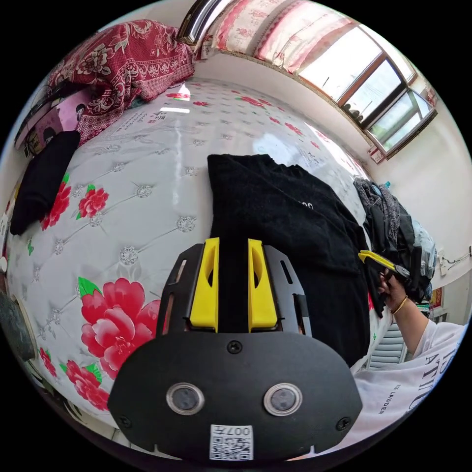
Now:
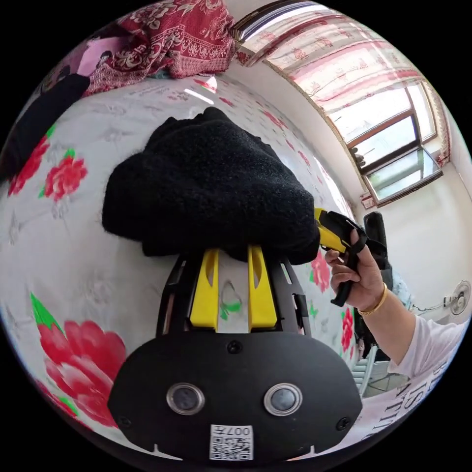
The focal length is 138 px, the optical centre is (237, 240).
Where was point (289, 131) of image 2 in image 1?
[273, 107]
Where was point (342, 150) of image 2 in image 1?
[334, 109]
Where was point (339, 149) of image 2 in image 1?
[331, 109]
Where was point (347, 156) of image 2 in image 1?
[341, 114]
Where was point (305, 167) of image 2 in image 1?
[295, 138]
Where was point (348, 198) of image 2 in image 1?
[357, 157]
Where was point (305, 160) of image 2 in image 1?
[295, 130]
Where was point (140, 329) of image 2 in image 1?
[162, 281]
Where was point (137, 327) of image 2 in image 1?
[160, 280]
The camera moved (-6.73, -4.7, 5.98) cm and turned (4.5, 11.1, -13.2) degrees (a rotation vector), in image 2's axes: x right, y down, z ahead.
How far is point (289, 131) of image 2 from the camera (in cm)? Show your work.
In image 1: (273, 107)
Lens distortion: too large to triangulate
Depth ≈ 91.6 cm
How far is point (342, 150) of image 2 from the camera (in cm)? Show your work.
In image 1: (334, 109)
Lens distortion: too large to triangulate
Depth ≈ 113.3 cm
